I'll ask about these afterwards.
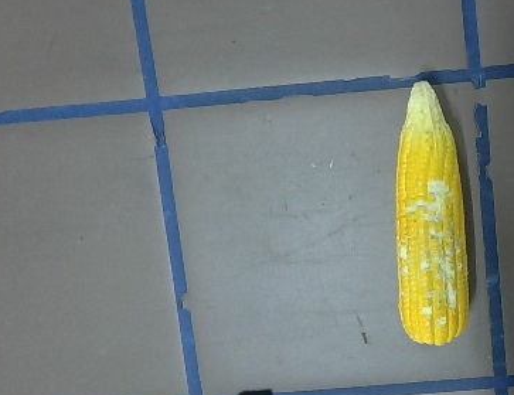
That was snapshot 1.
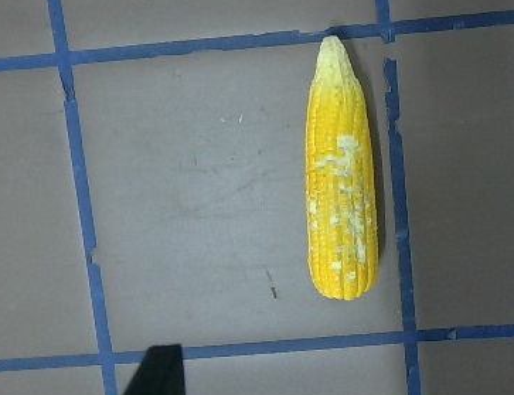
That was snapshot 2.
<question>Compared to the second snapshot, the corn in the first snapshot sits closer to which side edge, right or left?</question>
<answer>Right.</answer>
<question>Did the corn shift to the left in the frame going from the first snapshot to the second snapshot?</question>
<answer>Yes.</answer>
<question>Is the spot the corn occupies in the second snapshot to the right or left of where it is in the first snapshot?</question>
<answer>Left.</answer>
